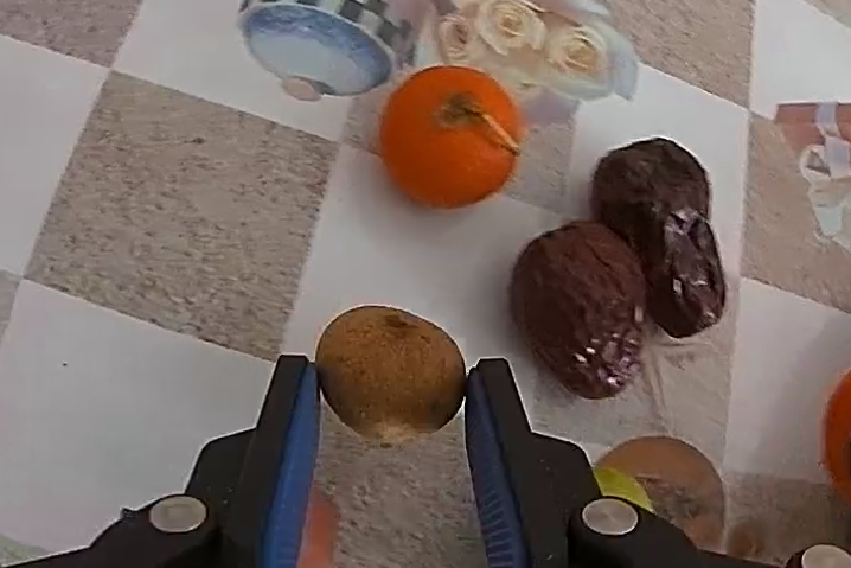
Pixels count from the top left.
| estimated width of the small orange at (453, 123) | 3.4 centimeters |
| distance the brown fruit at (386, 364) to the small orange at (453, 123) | 7.1 centimeters |
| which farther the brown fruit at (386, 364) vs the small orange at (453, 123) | the small orange |
